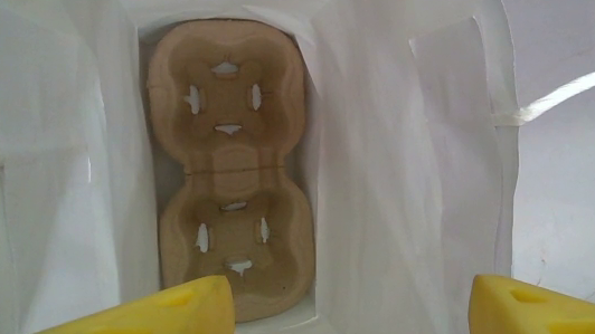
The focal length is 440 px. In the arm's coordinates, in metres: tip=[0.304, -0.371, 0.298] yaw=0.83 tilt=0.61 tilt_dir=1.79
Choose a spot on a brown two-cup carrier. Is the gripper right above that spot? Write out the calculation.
Brown two-cup carrier: pixel (229, 169)
Spot straight below the gripper: (228, 196)
Error right in the image ≈ 0.002 m
Error up in the image ≈ 0.019 m
Image right, in the arm's axes = (cos(yaw), sin(yaw)) = (cos(0.83), sin(0.83)) = (0.675, 0.738)
Image up, in the arm's axes = (-sin(yaw), cos(yaw)) = (-0.738, 0.675)
Move = error right * image right + error up * image up = 0.002 * (0.675, 0.738) + 0.019 * (-0.738, 0.675) = (-0.013, 0.014) m
Target = tip + move = (0.304, -0.371) + (-0.013, 0.014) = (0.291, -0.357) m
Length of the move = sqrt((-0.013)^2 + 0.014^2) = 0.019 m
Lined up (within 0.02 m)? 0.019 < 0.02, so yes
